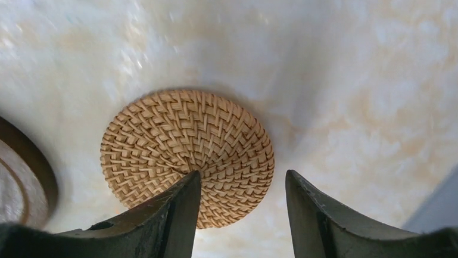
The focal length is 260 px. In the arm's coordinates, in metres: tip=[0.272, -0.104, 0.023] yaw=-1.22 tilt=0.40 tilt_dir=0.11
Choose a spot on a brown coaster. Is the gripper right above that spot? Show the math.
Brown coaster: at (181, 131)
Going straight down, the gripper lands at: (242, 170)
Offset right in the picture ≈ -0.033 m
Offset up in the picture ≈ 0.026 m
Picture right, in the arm's axes = (cos(yaw), sin(yaw)) = (cos(-1.22), sin(-1.22)) = (0.344, -0.939)
Picture up, in the arm's axes = (-sin(yaw), cos(yaw)) = (0.939, 0.344)
Move = offset right * picture right + offset up * picture up = -0.033 * (0.344, -0.939) + 0.026 * (0.939, 0.344) = (0.013, 0.040) m
Target = tip + move = (0.272, -0.104) + (0.013, 0.040) = (0.285, -0.064) m
Distance to move = sqrt(0.013^2 + 0.040^2) = 0.042 m
Lined up (within 0.02 m)? 0.042 >= 0.02, so no
